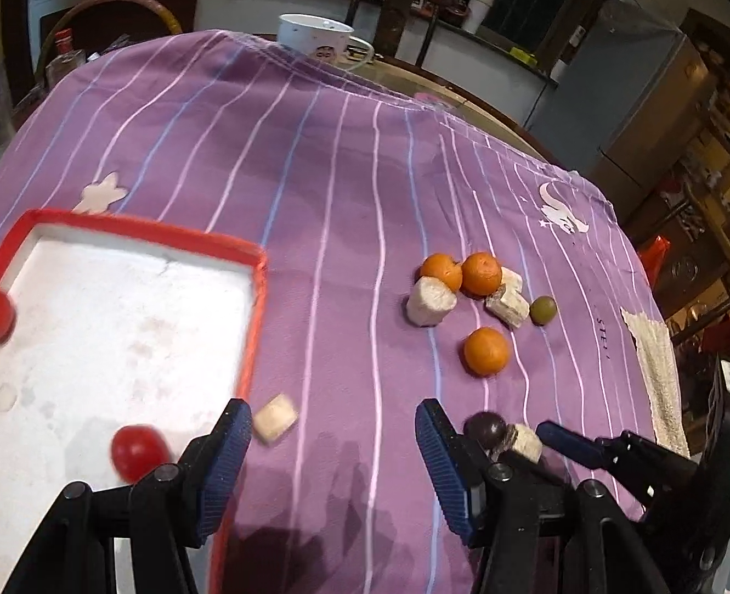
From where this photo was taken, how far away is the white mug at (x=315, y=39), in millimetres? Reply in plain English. The range from the camera to the white mug at (x=315, y=39) is 336 millimetres.
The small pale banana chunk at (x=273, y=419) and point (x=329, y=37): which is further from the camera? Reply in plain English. Looking at the small pale banana chunk at (x=273, y=419) and point (x=329, y=37), the one further back is point (x=329, y=37).
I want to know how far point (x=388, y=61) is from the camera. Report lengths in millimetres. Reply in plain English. The range from the camera to point (x=388, y=61) is 730 millimetres.
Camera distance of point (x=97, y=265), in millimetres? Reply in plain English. The distance between the lens and point (x=97, y=265) is 177 millimetres.
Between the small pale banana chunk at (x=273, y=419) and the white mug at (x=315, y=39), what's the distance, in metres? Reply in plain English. Straight-line distance, the small pale banana chunk at (x=273, y=419) to the white mug at (x=315, y=39): 0.433 metres.
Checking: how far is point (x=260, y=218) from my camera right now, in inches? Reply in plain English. The range from the camera to point (x=260, y=218) is 9.6 inches.
